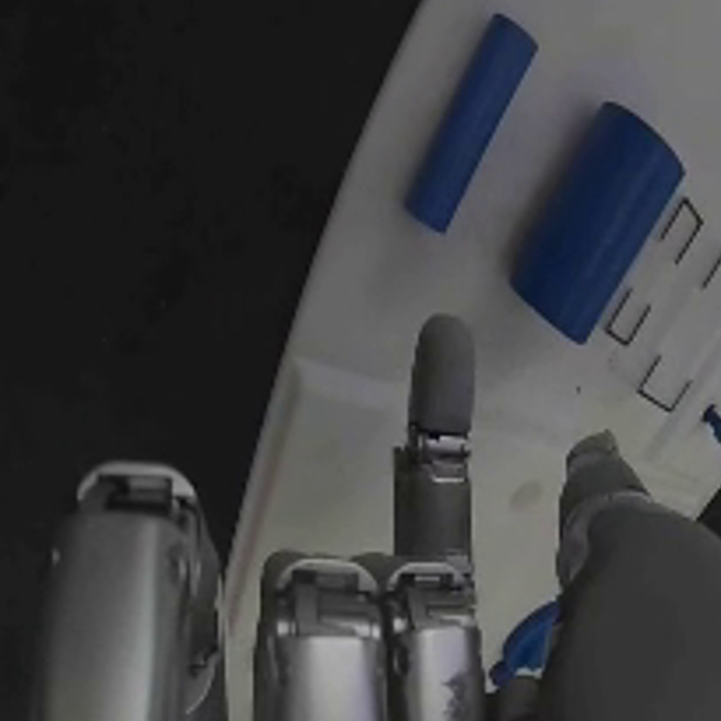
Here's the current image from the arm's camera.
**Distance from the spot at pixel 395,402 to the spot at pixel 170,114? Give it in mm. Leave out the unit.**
103

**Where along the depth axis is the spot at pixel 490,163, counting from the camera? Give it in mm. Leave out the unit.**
147

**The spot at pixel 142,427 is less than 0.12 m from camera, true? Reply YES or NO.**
NO.

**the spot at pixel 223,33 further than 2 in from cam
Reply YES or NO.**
YES.

